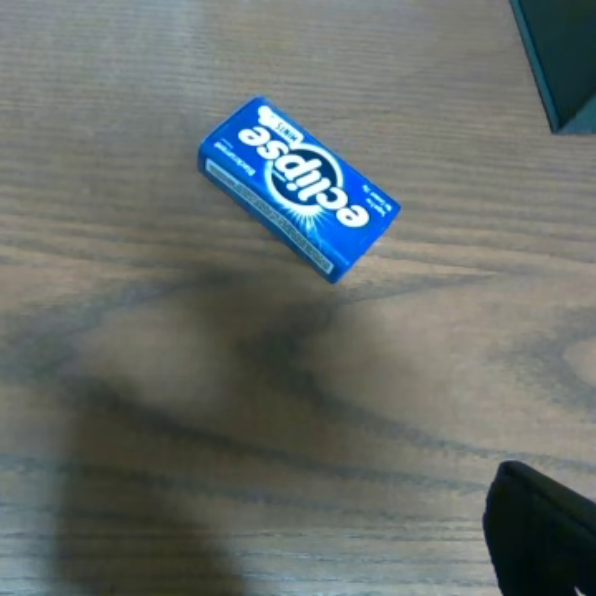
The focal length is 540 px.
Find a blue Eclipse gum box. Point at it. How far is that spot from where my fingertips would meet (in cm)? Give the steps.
Where the fingertips would meet: at (230, 489), depth: about 9.5 cm
Blue Eclipse gum box: at (292, 182), depth: about 20.9 cm
Forward = object depth - fingertip depth = 20.9 - 9.5 = 11.4 cm
Right of the fingertips: about 2.3 cm
Down from the fingertips: about -7.9 cm
Total distance = sqrt(forward^2 + right^2 + down^2) = sqrt(11.4^2 + 2.3^2 + (-7.9)^2) = 14.1 cm
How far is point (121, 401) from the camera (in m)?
0.20
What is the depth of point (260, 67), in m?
0.26
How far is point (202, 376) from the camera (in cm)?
20.3
